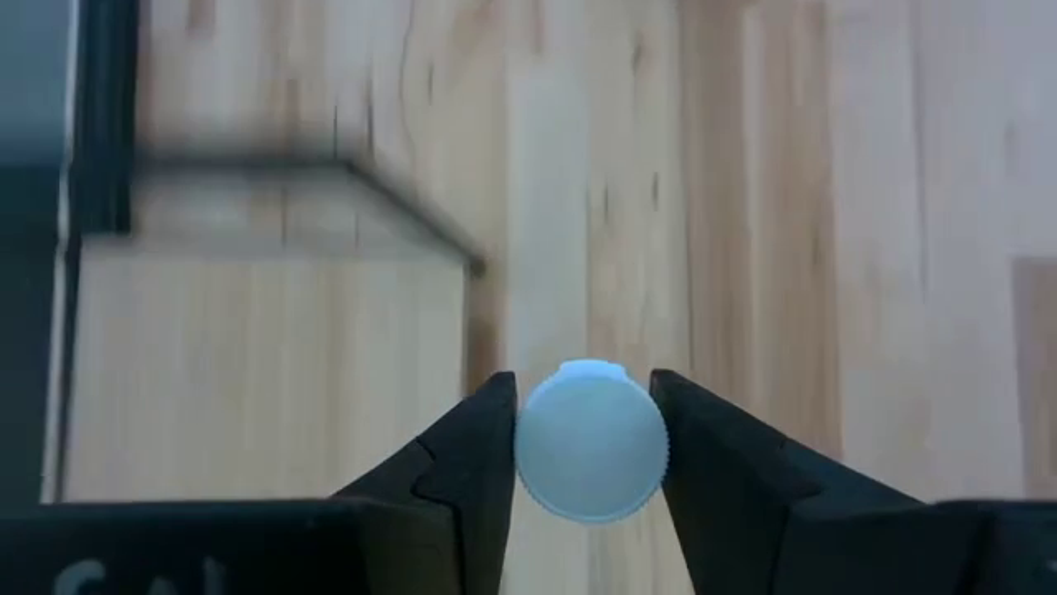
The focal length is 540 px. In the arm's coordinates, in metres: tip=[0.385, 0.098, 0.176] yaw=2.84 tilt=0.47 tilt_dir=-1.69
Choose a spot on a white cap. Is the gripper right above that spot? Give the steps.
White cap: pixel (588, 435)
Going straight down, the gripper lands at: (583, 396)
Error right in the picture: about 0.001 m
Error up in the picture: about -0.006 m
Picture right, in the arm's axes = (cos(yaw), sin(yaw)) = (cos(2.84), sin(2.84)) = (-0.955, 0.297)
Picture up, in the arm's axes = (-sin(yaw), cos(yaw)) = (-0.297, -0.955)
Move = error right * picture right + error up * picture up = 0.001 * (-0.955, 0.297) + (-0.006) * (-0.297, -0.955) = (0.001, 0.006) m
Target = tip + move = (0.385, 0.098) + (0.001, 0.006) = (0.386, 0.104) m
Distance to move = sqrt(0.001^2 + 0.006^2) = 0.006 m
Lined up (within 0.02 m)? 0.006 < 0.02, so yes
